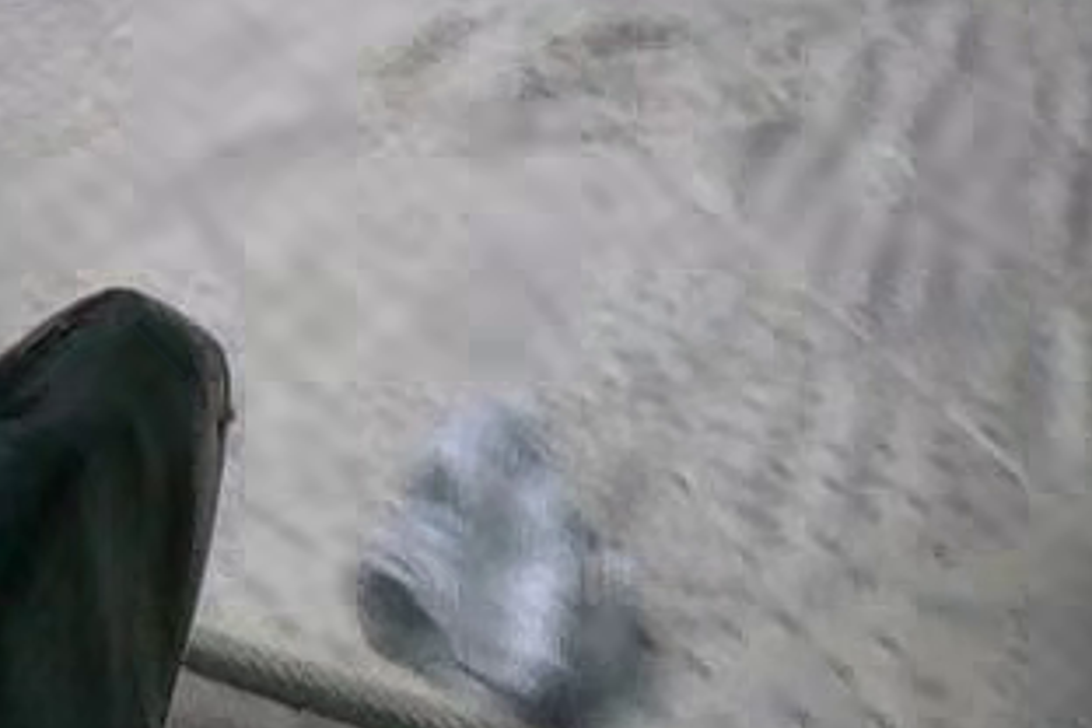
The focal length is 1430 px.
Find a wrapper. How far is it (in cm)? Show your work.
Pixel: (498, 565)
Edge pixels: (399, 499), (648, 655)
Size in the image = √((648 - 399)² + (655 - 499)²) = 294 px
Actual size ≈ 7.7 cm
Depth = focal length · actual size / size in the image = 1430 · 7.7 / 294 = 37.5 cm
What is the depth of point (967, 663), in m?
0.368
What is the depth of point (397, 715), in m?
0.353
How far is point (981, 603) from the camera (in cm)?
38.6
